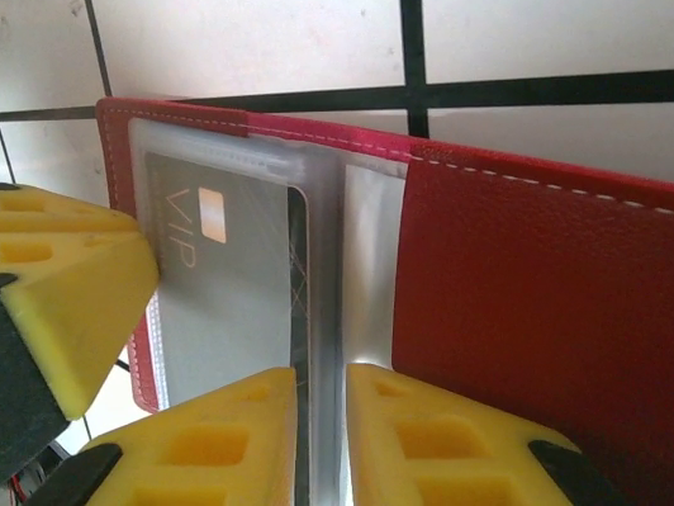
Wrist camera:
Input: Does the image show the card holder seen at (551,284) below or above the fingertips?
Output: above
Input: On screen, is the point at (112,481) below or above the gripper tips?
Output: below
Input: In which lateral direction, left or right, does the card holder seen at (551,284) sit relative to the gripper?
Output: right
